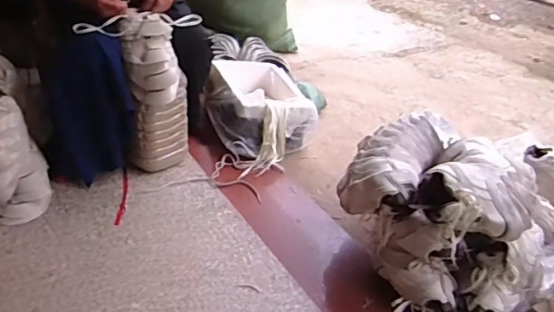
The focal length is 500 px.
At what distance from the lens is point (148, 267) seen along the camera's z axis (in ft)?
3.862

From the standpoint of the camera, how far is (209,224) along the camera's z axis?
1.312 metres

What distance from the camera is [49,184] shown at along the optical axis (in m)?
1.346

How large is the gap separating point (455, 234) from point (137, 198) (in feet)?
2.725

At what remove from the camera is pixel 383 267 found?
1.175 m

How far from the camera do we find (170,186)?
1.440m

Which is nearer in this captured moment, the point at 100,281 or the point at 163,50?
the point at 100,281

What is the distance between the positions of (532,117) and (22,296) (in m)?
2.299

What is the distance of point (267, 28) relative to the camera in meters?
2.298

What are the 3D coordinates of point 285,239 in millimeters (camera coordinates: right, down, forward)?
(24, 226, 1334)

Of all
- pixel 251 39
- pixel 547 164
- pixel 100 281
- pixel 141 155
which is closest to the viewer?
pixel 100 281

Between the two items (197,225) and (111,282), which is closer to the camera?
(111,282)

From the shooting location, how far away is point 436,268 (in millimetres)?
1120

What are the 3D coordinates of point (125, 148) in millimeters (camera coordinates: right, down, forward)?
(-419, -20, 1375)

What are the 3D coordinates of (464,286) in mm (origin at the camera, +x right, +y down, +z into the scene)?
(421, 293, 1117)

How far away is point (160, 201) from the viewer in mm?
1374

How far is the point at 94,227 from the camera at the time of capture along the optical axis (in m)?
1.274

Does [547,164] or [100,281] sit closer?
[100,281]

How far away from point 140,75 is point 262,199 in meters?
0.472

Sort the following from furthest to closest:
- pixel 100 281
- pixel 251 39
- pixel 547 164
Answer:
1. pixel 251 39
2. pixel 547 164
3. pixel 100 281

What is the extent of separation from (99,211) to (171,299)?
0.363m

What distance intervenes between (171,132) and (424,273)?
776mm

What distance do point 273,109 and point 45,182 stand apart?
68.6 centimetres
